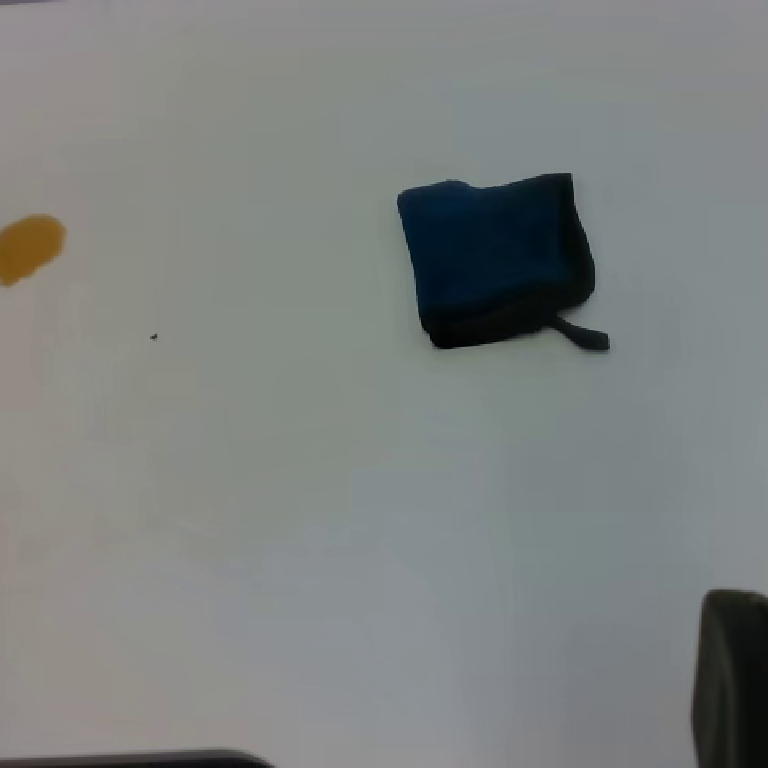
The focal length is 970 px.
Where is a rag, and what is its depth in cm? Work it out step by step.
Position in the image: (495, 255)
Endpoints: (416, 287), (591, 253)
Span in pixels = √((591 − 416)² + (287 − 253)²) = 178 px
Actual span ≈ 10.7 cm
Depth = focal length × actual span ÷ span in pixels = 970 × 10.7 ÷ 178 = 58.3 cm
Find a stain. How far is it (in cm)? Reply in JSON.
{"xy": [24, 248], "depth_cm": 62.4}
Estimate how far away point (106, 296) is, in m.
0.60
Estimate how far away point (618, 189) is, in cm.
62.2
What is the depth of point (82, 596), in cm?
50.0
